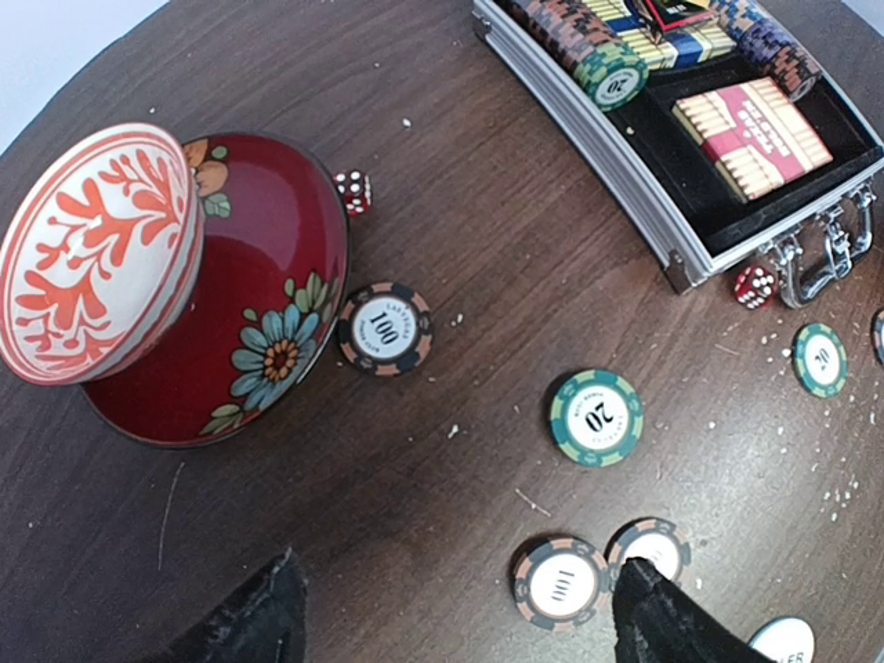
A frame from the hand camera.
1. the chip at pixel <384, 328>, width
Options: 5.9cm | 4.0cm
4.0cm
2. I want to know how far the red die at pixel <756, 283> is from the camera.
Options: 18.8cm | 79.7cm | 9.1cm | 38.7cm
18.8cm
